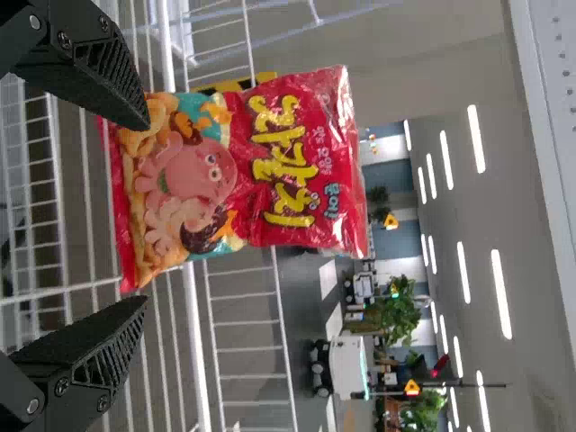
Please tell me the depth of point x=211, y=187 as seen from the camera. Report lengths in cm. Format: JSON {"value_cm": 27.3}
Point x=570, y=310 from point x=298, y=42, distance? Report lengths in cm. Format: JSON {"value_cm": 138.7}
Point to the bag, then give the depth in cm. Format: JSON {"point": [226, 172], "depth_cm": 27.4}
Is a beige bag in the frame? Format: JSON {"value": false}
